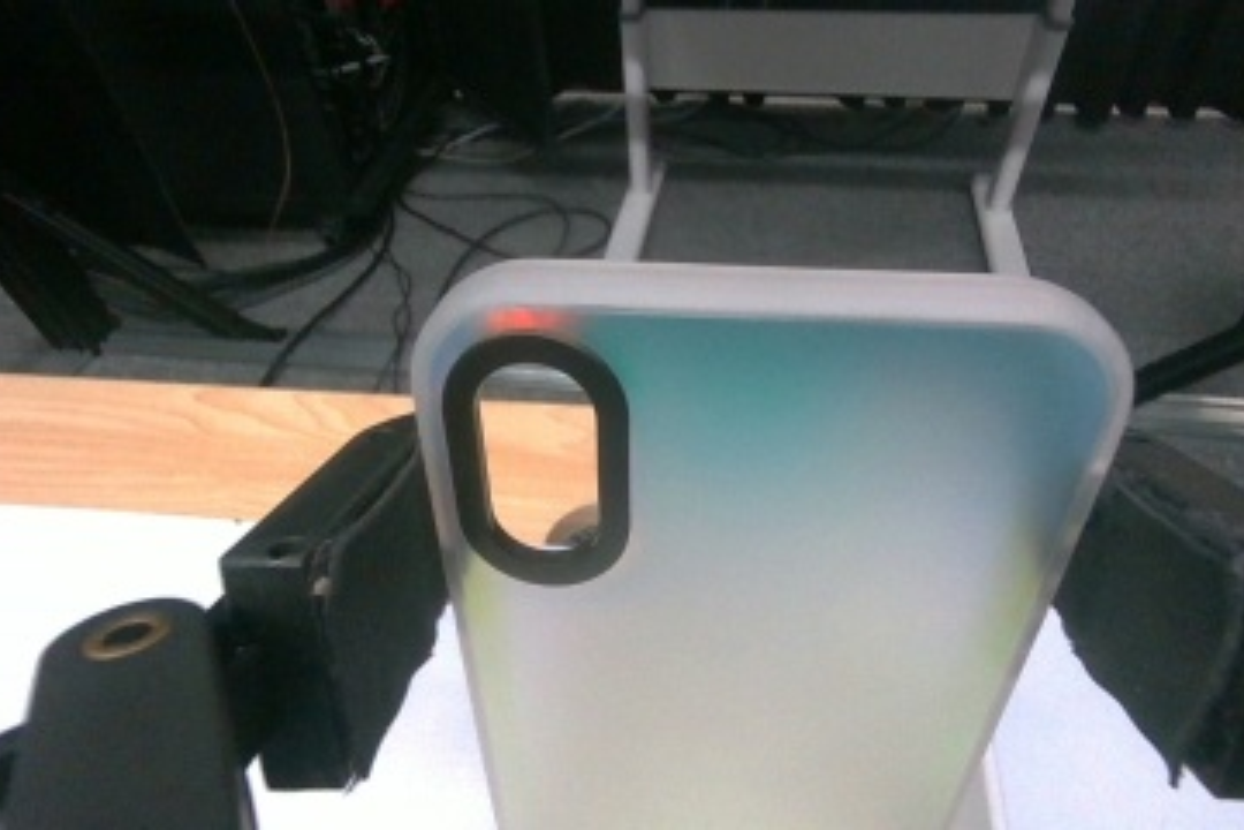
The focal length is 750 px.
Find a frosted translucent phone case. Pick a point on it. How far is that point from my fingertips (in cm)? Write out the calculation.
Where the fingertips would meet: pixel (724, 457), depth ≈ 11.2 cm
Frosted translucent phone case: pixel (772, 572), depth ≈ 8.0 cm
Forward = object depth − fingertip depth = 8.0 − 11.2 = -3.2 cm
Right of the fingertips ≈ 0.3 cm
Down from the fingertips ≈ 1.0 cm
Straight-line distance = √(forward² + right² + down²) = √((-3.2)² + 0.3² + 1.0²) = 3.4 cm
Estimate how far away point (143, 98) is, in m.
1.268
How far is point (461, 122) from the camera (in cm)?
193.9
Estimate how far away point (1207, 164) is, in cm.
172.2
